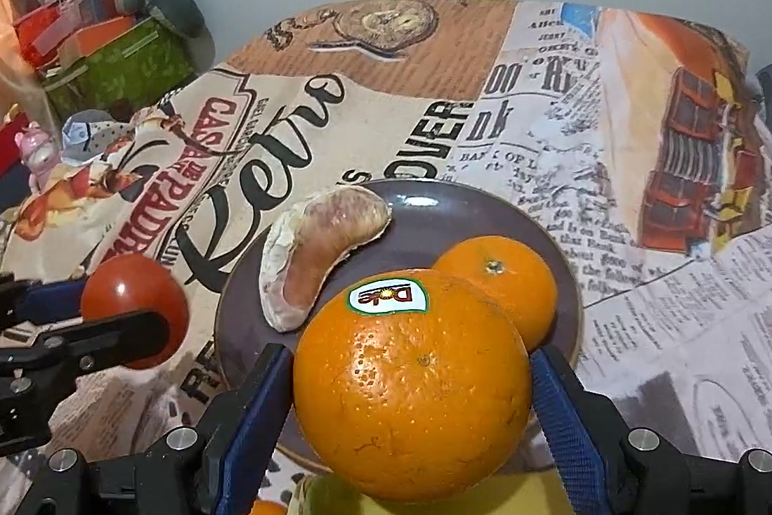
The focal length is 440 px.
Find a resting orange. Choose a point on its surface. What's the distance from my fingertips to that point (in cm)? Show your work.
Where the fingertips would meet: pixel (412, 366), depth ≈ 12.9 cm
Resting orange: pixel (502, 279), depth ≈ 18.7 cm
Ahead = object depth − fingertip depth = 18.7 − 12.9 = 5.8 cm
Right of the fingertips ≈ 4.0 cm
Down from the fingertips ≈ -2.2 cm
Total distance = √(ahead² + right² + down²) = √(5.8² + 4.0² + (-2.2)²) = 7.4 cm
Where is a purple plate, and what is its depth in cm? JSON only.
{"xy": [569, 304], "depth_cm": 21.2}
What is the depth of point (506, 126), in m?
0.34
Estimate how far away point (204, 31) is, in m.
1.36
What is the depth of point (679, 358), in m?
0.19
